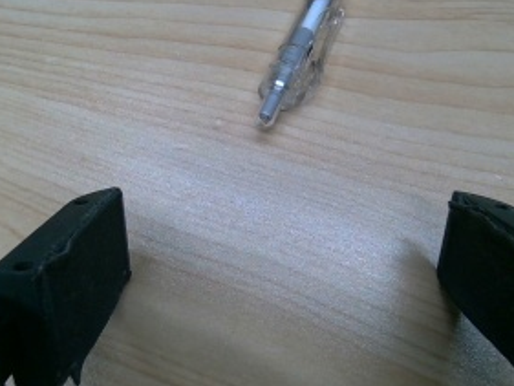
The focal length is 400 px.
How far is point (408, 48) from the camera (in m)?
0.137
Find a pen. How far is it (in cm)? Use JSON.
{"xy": [291, 79], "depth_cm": 11.8}
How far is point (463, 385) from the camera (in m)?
0.089
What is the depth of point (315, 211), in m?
0.109
